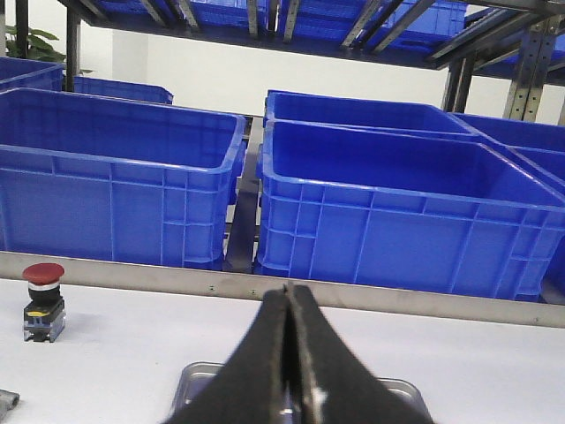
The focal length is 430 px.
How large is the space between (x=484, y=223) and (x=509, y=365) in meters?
0.171

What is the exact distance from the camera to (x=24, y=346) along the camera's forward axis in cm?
44.8

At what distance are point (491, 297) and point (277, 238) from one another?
1.026 ft

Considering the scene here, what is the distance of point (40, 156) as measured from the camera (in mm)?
531

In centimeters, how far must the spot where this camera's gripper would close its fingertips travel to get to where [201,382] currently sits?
35.0

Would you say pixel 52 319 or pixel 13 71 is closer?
pixel 52 319

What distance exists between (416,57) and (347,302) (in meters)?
1.320

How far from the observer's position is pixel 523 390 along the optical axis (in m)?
0.475

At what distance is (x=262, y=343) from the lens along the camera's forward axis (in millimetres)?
85

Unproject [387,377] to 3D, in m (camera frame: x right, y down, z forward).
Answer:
(0.116, 0.189, 0.471)

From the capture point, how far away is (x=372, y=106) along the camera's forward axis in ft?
3.646

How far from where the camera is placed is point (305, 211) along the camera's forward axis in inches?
22.03

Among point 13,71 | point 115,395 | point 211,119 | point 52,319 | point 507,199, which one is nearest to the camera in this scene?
point 115,395

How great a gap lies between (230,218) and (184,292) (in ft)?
0.584

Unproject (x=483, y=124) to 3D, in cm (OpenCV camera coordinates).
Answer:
(49.9, -19.1, 107.5)

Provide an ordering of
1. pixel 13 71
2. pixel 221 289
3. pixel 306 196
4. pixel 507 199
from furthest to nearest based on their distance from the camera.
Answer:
1. pixel 13 71
2. pixel 507 199
3. pixel 221 289
4. pixel 306 196

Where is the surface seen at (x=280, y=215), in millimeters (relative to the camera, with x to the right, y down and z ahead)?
(0, 18, 565)

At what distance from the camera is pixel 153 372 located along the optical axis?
1.428 feet

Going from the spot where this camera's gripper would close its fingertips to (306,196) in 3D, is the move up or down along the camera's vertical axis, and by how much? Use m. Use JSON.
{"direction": "up", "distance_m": 0.039}

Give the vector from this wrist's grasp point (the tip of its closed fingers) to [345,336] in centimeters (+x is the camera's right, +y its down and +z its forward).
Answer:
(7.7, 13.3, 41.8)

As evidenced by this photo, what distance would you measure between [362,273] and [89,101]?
57.9 centimetres

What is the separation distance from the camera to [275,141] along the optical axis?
2.728 ft

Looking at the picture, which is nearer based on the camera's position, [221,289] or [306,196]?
[306,196]

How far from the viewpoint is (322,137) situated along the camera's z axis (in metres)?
0.828

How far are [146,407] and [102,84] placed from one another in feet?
6.256

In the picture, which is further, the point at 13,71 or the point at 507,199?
the point at 13,71

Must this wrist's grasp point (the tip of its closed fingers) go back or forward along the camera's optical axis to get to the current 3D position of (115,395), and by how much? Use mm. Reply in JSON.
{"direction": "forward", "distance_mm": 283}
